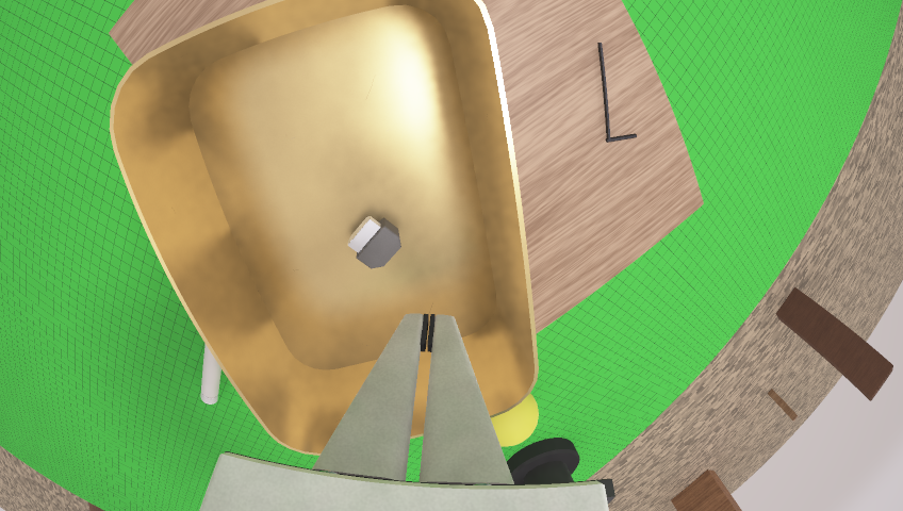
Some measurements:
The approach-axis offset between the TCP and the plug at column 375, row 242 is 3.7 in.
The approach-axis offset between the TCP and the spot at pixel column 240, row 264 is 3.2 in.
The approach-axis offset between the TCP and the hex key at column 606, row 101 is 6.2 in.
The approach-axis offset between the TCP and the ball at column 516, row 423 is 2.4 in.
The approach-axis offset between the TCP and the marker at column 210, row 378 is 1.9 in.
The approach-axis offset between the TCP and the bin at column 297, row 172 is 4.2 in.
